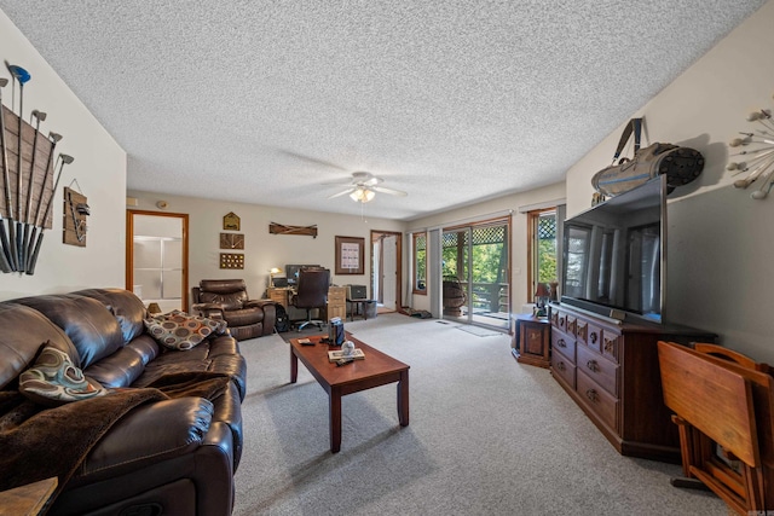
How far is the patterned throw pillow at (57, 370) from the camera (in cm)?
106.2
